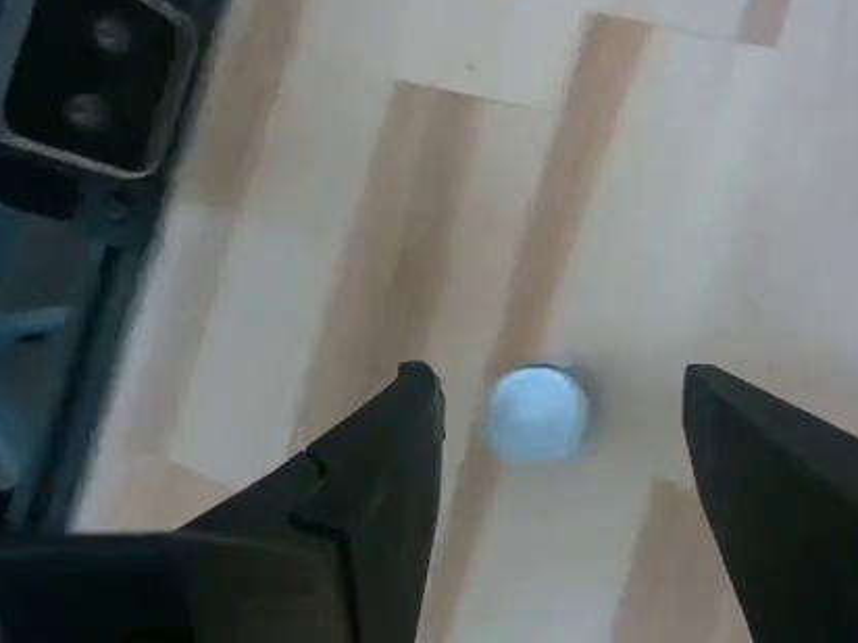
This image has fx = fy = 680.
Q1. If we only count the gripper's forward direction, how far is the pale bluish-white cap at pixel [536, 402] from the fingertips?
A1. ~0.4 inches.

